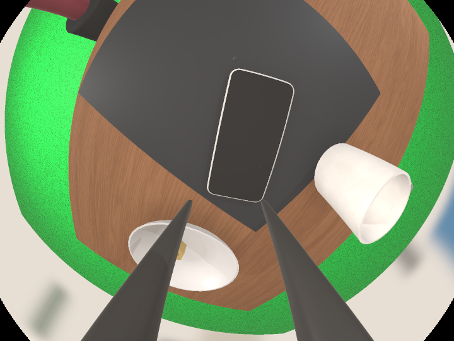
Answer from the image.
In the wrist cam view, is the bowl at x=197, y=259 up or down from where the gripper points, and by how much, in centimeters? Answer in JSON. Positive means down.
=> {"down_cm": 20}
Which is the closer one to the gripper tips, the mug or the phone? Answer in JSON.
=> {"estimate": "phone"}
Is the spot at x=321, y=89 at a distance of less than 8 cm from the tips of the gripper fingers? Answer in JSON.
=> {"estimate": false}
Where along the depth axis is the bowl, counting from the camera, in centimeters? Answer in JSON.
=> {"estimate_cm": 27}
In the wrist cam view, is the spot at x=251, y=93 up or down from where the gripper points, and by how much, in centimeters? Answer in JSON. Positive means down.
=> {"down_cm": -7}
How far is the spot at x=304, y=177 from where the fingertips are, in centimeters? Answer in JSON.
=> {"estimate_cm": 15}
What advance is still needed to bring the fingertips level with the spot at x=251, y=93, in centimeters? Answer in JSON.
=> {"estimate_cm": 9}
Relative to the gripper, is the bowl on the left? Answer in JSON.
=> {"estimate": true}
